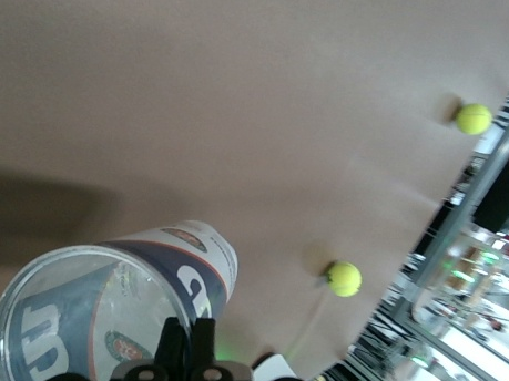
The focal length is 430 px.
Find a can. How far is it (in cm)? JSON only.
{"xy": [85, 309], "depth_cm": 20.8}
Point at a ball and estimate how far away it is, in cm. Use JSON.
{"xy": [472, 120], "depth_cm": 92.0}
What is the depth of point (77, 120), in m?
0.309
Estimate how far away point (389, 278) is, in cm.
134.5
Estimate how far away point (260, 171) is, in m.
0.511
